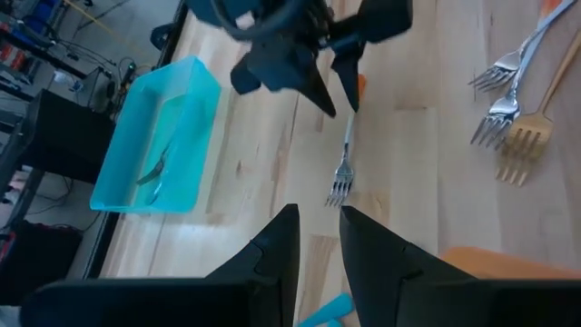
> Estimate the vertical offset, in the tool frame, from the end-effector axis to the gold handle.
Up 5.4 centimetres
> How much does the wrist need to advance for the fingertips to be even with the gold handle?
17.5 centimetres
> Looking at the image, is the fork at (x=529, y=134) situated on the gripper's left or right?
Right
